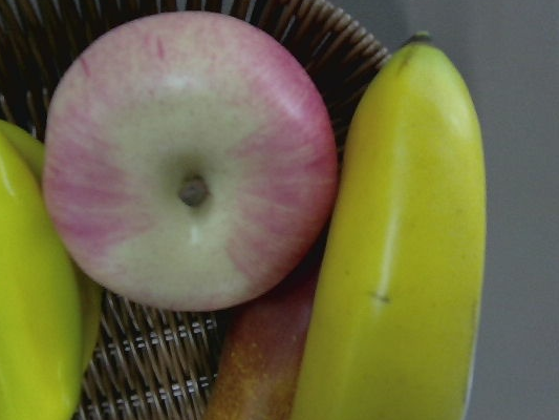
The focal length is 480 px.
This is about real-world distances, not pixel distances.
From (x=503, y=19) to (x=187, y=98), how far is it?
0.16 meters

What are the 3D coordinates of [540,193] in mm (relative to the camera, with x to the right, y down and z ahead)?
(121, -8, 220)

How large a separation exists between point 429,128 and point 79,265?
0.10 meters

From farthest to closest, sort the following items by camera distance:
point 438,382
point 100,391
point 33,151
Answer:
1. point 100,391
2. point 33,151
3. point 438,382

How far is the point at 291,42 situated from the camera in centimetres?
15.7

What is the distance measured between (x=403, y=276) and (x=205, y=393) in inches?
5.09

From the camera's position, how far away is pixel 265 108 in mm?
113

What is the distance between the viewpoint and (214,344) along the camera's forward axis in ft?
0.67

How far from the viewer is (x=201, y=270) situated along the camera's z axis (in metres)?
0.12

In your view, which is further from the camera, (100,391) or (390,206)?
(100,391)

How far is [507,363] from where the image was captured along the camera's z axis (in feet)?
0.78

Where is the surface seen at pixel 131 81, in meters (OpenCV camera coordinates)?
(-0.034, -0.029, 0.111)

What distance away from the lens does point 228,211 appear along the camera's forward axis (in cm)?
12.0

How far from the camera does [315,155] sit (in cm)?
12.1

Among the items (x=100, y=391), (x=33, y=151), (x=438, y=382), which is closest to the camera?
(x=438, y=382)

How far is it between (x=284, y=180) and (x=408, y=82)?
0.139 feet

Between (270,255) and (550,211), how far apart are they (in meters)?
0.16

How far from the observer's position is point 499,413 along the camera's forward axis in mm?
244

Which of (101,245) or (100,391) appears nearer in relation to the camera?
(101,245)

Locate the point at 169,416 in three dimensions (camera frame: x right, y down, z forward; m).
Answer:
(-0.046, 0.087, 0.206)

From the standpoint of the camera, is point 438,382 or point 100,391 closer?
point 438,382

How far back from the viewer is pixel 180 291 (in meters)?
0.13

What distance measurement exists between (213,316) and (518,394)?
0.16 metres
